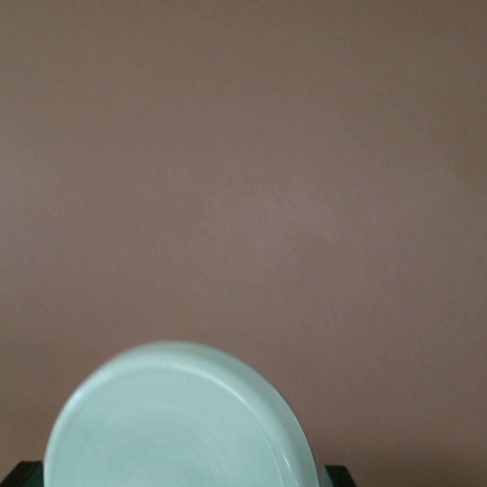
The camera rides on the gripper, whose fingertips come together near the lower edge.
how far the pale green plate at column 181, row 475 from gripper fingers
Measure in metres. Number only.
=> 0.015
